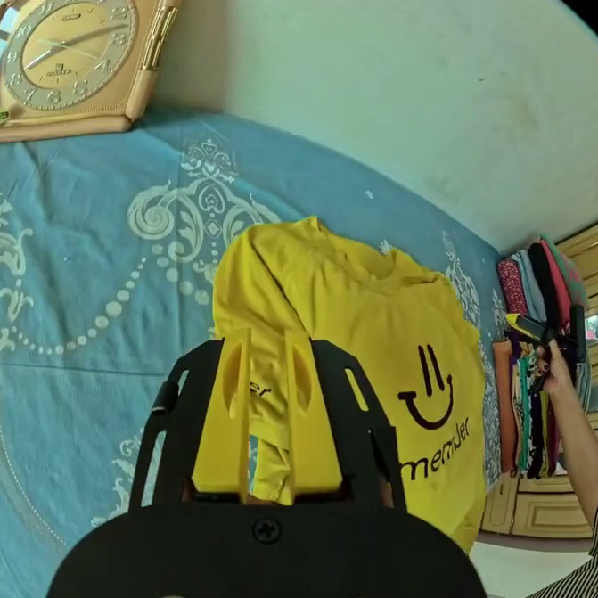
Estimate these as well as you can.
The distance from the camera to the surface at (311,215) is 621 millimetres.
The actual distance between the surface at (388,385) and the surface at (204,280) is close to 457 millimetres.
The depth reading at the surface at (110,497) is 215 millimetres.
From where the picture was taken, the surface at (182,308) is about 386 millimetres away.
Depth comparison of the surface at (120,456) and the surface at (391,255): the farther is the surface at (391,255).
